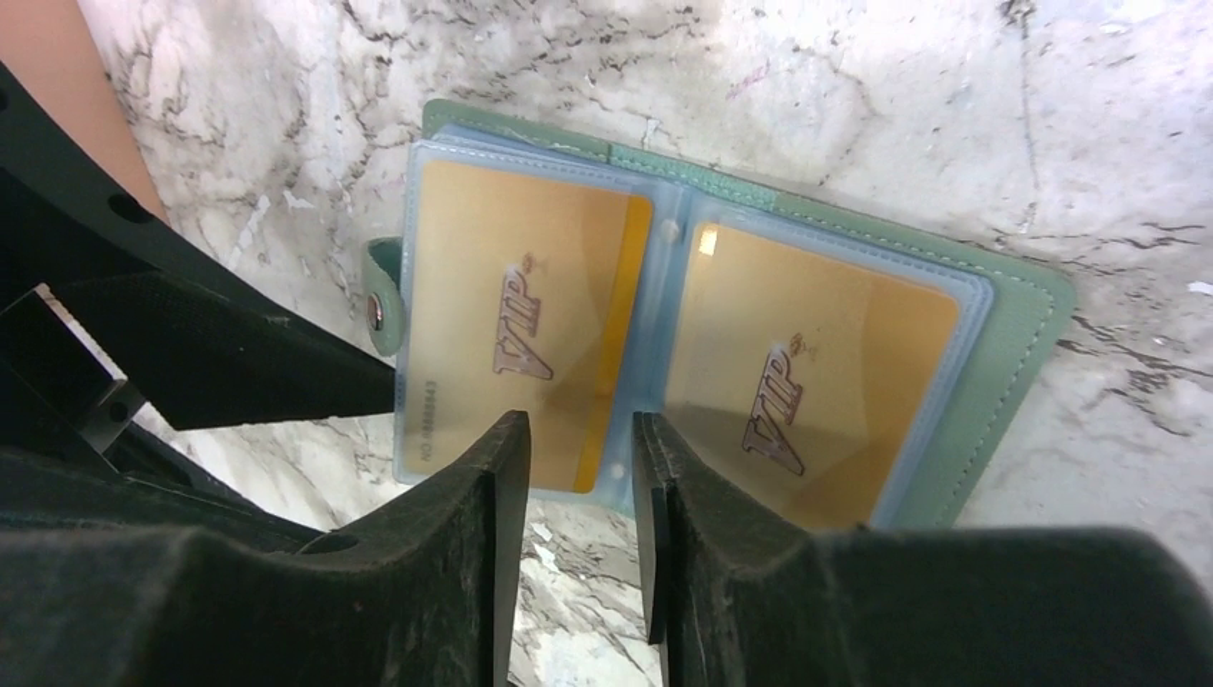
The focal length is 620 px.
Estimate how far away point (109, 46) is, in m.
0.275
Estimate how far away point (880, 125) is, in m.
0.123
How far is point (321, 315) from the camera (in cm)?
24.8
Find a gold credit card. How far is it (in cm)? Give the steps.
Position in the image: (810, 339)
Endpoints: (675, 350), (913, 420)
Apparent size = sqrt((913 - 675)**2 + (420 - 350)**2) = 248 px
Physical size ~ 5.5 cm
Distance = focal length * physical size / apparent size = 620 * 5.5 / 248 = 13.8 cm
